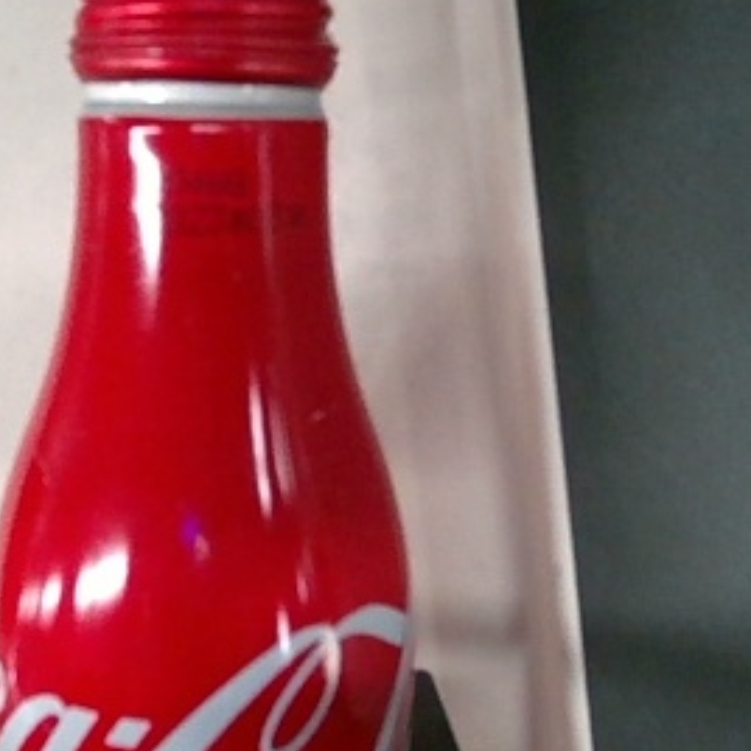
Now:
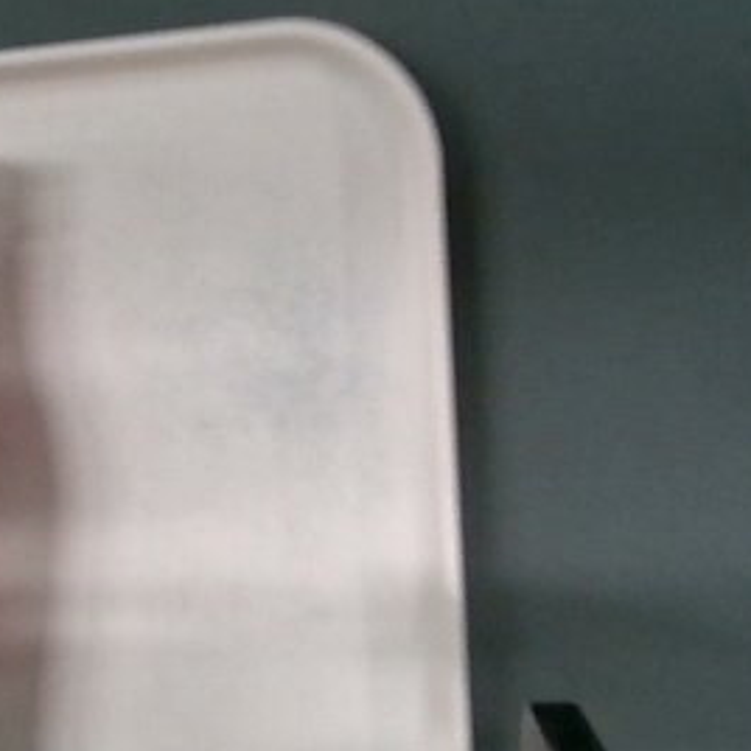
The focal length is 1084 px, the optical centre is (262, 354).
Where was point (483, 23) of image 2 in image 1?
out of view
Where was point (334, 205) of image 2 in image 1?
out of view
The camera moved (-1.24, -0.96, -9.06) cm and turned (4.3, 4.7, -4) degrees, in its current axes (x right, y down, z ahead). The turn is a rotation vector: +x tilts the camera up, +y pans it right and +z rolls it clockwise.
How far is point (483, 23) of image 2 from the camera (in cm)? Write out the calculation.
In image 1: out of view, so can't triangulate
Estimated depth ≈ 26.7 cm
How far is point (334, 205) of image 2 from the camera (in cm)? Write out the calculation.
In image 1: out of view, so can't triangulate
Estimated depth ≈ 27.4 cm
